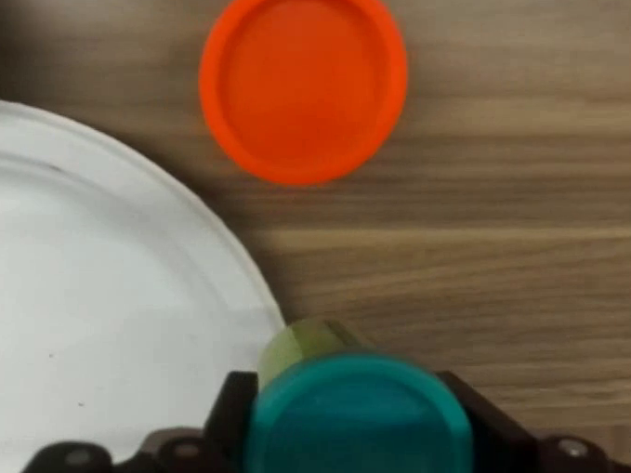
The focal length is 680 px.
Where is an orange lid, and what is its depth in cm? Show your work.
Position in the image: (305, 78)
Edge pixels: (199, 81), (407, 81)
Apparent span = 407 - 199 = 208 px
True span ≈ 5.1 cm
Depth = focal length × true span / apparent span = 680 × 5.1 / 208 = 16.7 cm
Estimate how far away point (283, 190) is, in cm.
23.5
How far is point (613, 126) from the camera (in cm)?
22.2
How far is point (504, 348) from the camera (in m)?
0.253
